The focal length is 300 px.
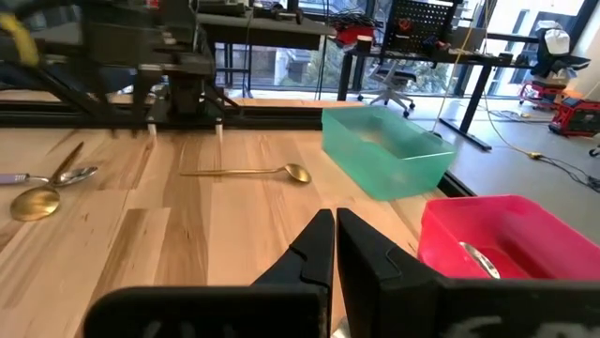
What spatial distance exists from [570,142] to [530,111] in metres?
0.748

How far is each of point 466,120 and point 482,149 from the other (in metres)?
0.425

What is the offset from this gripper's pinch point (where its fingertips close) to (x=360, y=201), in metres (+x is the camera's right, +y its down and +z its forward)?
(0.062, 0.022, 0.289)

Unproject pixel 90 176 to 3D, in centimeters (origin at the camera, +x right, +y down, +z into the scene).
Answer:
(-26.8, 0.8, 37.8)

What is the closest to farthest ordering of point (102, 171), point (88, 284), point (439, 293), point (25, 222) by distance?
point (439, 293) → point (88, 284) → point (25, 222) → point (102, 171)

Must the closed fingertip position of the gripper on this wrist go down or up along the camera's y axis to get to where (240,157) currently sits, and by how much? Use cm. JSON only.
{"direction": "up", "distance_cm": 3.8}

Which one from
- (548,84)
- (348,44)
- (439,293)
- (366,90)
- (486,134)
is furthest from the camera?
(548,84)

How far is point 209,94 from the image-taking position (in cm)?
55.6

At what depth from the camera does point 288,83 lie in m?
3.432

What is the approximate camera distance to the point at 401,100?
3.527 meters

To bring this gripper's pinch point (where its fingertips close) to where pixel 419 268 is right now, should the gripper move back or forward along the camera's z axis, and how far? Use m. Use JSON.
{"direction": "back", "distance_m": 0.046}

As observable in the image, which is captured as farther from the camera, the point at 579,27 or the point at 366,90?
the point at 579,27

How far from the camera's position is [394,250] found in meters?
0.073

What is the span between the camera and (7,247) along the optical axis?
272mm

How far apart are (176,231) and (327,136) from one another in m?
0.275

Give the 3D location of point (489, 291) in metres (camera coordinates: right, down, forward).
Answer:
(0.021, 0.014, 0.035)

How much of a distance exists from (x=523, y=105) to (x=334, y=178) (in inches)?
181.94

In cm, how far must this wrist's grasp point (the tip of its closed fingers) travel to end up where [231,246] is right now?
22.0

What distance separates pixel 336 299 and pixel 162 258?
0.163 metres

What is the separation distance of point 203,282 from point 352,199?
0.694ft

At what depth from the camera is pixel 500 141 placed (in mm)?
3044

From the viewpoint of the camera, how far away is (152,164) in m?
0.420

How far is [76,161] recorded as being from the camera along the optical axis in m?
0.405

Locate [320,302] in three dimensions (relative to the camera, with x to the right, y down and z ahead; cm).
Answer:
(0.2, 1.5, 3.5)

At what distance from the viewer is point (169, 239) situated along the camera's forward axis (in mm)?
303

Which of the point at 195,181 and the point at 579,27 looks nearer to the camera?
the point at 195,181
